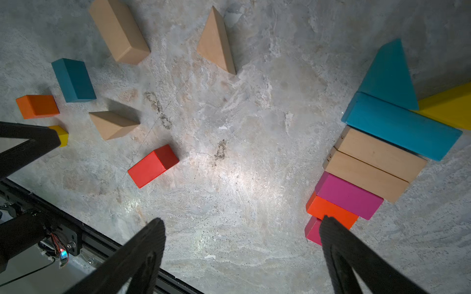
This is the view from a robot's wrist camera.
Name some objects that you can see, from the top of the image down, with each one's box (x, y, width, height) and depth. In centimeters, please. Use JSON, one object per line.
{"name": "natural wood rectangular block", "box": [89, 0, 61, 65], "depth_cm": 18.7}
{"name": "natural wood triangular block", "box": [197, 6, 39, 69], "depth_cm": 16.8}
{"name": "blue wooden block", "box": [357, 39, 62, 71], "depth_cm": 14.2}
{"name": "blue wooden block", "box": [52, 59, 44, 43], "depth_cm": 22.4}
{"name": "blue wooden block", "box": [341, 92, 121, 69], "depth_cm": 15.3}
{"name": "natural wood triangular block", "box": [89, 111, 50, 29], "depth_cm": 22.0}
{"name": "yellow wooden block", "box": [48, 125, 20, 22], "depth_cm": 27.2}
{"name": "natural wood rectangular block", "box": [334, 126, 93, 57], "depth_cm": 16.2}
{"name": "red wooden block", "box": [128, 144, 51, 44], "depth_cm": 21.6}
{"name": "natural wood rectangular block", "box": [323, 147, 86, 56], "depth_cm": 17.0}
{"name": "magenta wooden block", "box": [315, 172, 68, 48], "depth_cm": 18.0}
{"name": "orange wooden block", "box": [306, 192, 53, 37], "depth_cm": 19.4}
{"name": "magenta wooden block", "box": [305, 216, 17, 30], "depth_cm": 20.1}

